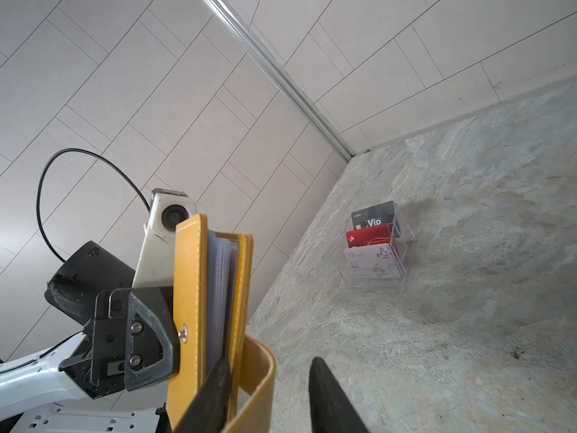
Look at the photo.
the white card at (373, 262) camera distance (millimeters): 415
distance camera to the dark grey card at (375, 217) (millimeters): 439
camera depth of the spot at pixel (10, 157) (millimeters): 509
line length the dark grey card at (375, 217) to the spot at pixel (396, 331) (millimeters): 173
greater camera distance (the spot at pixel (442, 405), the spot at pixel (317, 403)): spot at pixel (442, 405)
